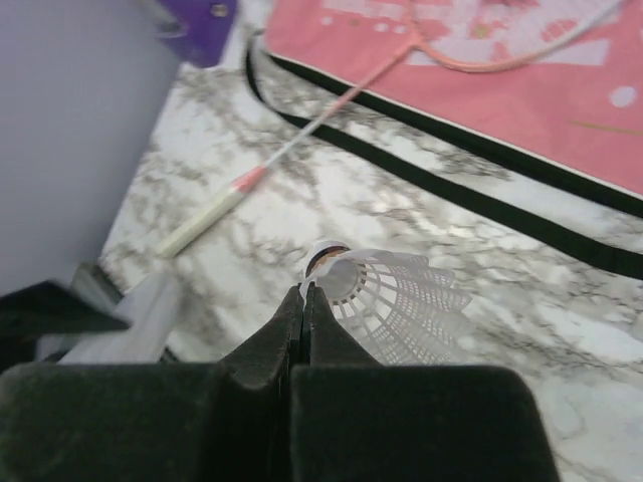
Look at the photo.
Operator: The point at (309, 185) vs the point at (52, 33): is the first one nearer the camera?
(a) Yes
(b) No
Robot: a
Operator: Give the depth of the point at (252, 134) relative to the camera.
(a) 36 centimetres
(b) 53 centimetres
Robot: b
Operator: Estimate how far the point at (309, 185) lies from the point at (472, 99) in the physical scene.
(a) 37 centimetres
(b) 19 centimetres
Robot: b
